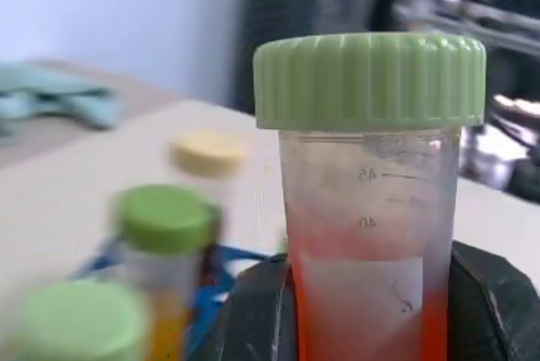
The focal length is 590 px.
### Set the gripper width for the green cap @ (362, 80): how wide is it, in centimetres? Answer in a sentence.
The real-world width of the green cap @ (362, 80) is close to 1.2 centimetres.

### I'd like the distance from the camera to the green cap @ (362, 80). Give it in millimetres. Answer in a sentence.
Looking through the camera, the green cap @ (362, 80) is about 74 millimetres away.

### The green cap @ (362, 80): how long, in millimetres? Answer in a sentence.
The maximum extent of the green cap @ (362, 80) is roughly 32 millimetres.

